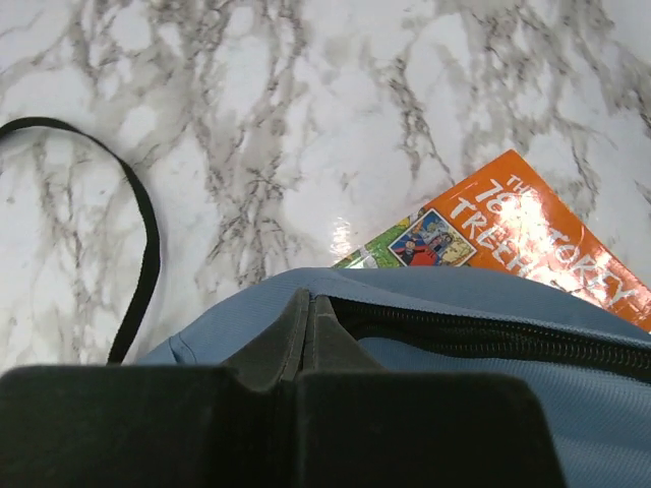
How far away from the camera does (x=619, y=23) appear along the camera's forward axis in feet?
0.94

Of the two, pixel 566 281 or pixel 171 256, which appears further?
pixel 171 256

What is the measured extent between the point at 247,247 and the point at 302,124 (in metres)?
0.10

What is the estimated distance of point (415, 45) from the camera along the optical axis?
30.7cm

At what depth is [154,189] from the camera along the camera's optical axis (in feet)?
1.02

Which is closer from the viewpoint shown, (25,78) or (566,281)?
(566,281)

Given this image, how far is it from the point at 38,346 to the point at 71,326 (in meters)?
0.03

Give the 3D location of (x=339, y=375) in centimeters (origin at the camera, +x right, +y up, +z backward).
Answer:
(0.1, -1.1, -3.4)

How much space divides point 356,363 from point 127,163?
1.009 ft

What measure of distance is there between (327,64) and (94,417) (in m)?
0.33

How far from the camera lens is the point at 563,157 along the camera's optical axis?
0.27 m

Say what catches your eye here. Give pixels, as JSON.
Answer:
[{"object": "open black zipper", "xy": [488, 330]}]

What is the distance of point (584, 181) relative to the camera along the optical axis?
26.4 cm

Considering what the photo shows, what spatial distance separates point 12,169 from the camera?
13.27 inches

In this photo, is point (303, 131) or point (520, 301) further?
point (303, 131)

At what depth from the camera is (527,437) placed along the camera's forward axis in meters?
0.03

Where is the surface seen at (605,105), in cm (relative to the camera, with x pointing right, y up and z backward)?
(19.3, 10.0, -27.4)

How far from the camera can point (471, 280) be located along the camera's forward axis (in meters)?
0.21
